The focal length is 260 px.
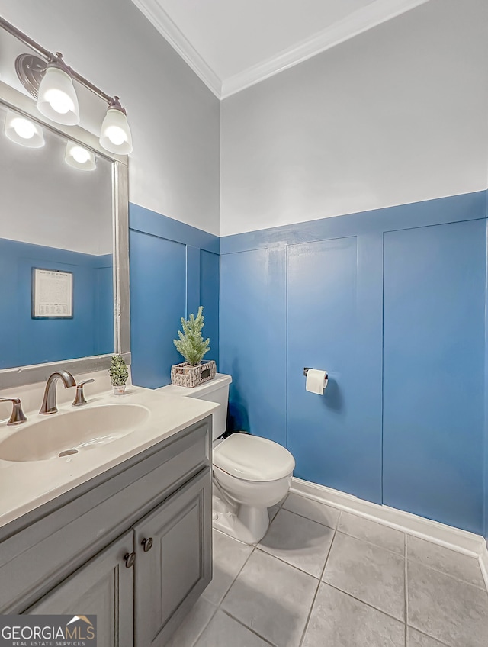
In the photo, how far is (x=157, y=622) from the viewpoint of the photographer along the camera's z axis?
0.85 m

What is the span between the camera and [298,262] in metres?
1.79

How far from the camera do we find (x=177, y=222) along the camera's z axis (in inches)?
67.4

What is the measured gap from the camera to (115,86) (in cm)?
135

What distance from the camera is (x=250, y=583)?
3.95ft

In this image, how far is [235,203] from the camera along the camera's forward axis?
2047 mm

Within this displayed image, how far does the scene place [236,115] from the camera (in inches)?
79.6

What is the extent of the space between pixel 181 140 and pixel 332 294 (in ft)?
4.66

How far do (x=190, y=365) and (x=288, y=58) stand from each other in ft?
7.03

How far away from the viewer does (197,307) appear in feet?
6.18

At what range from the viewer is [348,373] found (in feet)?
5.43

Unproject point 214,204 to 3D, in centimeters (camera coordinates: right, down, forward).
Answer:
(-23, -93, 205)

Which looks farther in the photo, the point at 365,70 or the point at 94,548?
the point at 365,70

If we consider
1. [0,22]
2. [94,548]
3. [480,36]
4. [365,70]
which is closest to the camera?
[94,548]

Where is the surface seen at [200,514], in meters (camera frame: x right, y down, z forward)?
(-0.17, 0.74, 1.01)

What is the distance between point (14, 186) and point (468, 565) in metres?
2.62

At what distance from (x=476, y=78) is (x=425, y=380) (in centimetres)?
156

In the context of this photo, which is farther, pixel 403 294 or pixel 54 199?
pixel 403 294

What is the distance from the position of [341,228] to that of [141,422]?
1.53 metres

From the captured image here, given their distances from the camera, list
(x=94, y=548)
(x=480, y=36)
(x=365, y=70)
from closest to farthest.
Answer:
(x=94, y=548)
(x=480, y=36)
(x=365, y=70)

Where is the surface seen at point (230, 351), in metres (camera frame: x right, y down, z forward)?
(-0.11, 0.22, 2.09)

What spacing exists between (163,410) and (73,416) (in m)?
0.35

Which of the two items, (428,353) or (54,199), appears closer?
(54,199)
